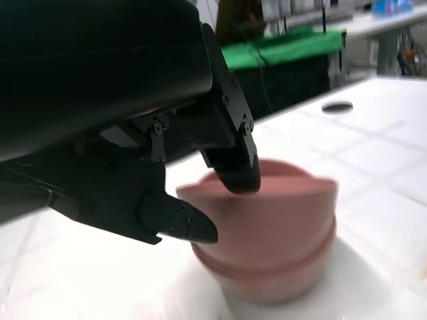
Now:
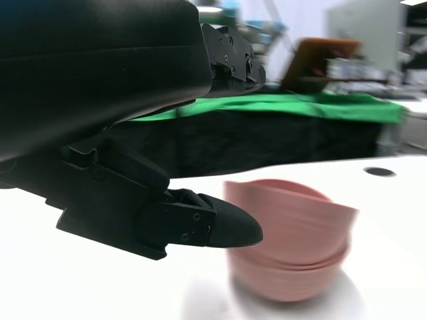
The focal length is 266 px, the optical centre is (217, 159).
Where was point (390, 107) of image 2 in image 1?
[330, 35]
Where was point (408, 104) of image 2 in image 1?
[346, 26]
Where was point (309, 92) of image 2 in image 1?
[248, 41]
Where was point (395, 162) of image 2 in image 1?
[352, 92]
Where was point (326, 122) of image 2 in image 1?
[272, 68]
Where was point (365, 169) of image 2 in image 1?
[323, 108]
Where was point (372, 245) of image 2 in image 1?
[352, 197]
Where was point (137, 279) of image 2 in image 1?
out of view
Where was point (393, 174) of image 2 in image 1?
[350, 107]
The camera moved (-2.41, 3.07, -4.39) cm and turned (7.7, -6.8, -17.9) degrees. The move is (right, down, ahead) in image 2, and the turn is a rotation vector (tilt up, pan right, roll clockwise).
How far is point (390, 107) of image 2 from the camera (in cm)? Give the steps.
Match in image 1: (330, 35)
Lens distortion: small
Without the rotation = (330, 35) rotated by (-7.7, 6.8, 17.9) degrees = (392, 115)
Disparity in y = 115 − 107 = 8 px, too small to triangulate
Depth ≈ 90.7 cm
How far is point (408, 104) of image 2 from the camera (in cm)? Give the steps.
Match in image 1: (346, 26)
Lens distortion: small
Without the rotation = (346, 26) rotated by (-7.7, 6.8, 17.9) degrees = (411, 111)
Disparity in y = 111 − 104 = 7 px, too small to triangulate
Depth ≈ 118.3 cm
